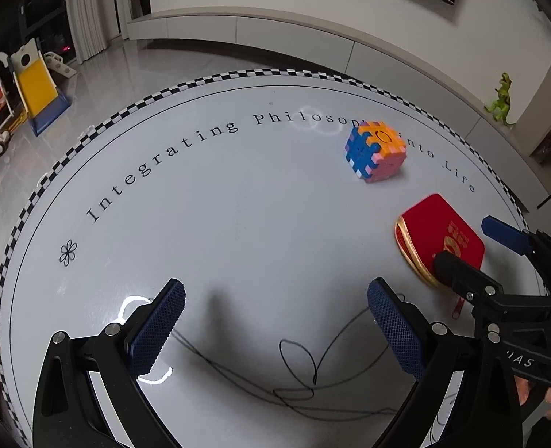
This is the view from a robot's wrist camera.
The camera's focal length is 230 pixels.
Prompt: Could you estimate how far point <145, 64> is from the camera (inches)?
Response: About 46.2 inches.

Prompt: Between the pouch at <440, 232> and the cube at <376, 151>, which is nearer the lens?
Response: The closer one is the pouch.

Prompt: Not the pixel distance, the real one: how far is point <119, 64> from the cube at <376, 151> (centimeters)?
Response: About 226.6 centimeters.

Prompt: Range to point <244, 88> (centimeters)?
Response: Looks like 24.2 centimeters.

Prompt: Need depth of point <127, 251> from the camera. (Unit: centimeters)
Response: I'd say 13.5 centimeters.

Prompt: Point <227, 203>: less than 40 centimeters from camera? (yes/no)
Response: yes

